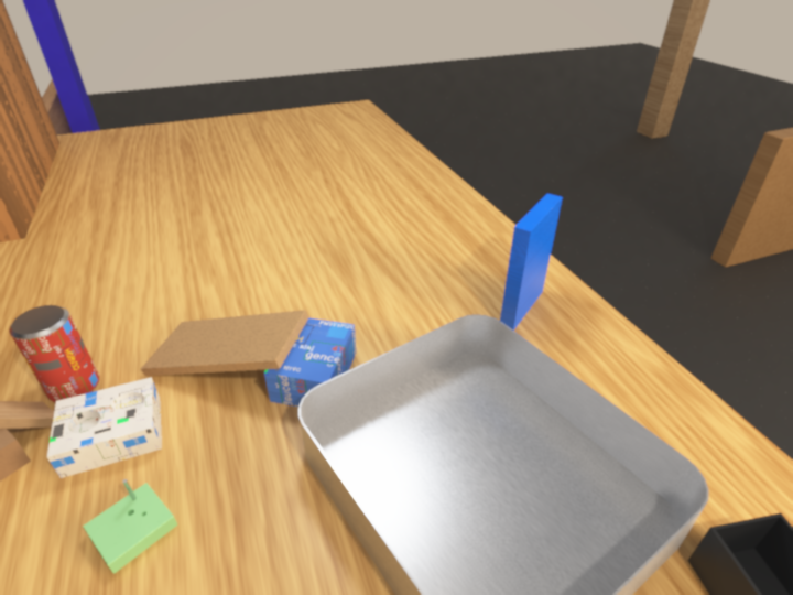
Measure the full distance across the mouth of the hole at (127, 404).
About 4.1 cm
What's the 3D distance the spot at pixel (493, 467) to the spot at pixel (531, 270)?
About 30.7 cm
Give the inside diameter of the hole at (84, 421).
About 3.5 cm
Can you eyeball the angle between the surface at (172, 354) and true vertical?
About 74°
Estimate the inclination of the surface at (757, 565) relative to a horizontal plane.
About 0°
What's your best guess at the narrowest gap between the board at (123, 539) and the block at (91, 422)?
About 5.7 cm
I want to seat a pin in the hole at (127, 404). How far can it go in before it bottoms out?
About 0.6 cm
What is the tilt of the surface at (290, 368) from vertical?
About 90°
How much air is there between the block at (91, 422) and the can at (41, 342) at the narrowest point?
About 3.2 cm
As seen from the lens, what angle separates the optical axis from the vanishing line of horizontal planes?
About 37°
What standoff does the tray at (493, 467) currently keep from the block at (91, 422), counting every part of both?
About 17.6 cm
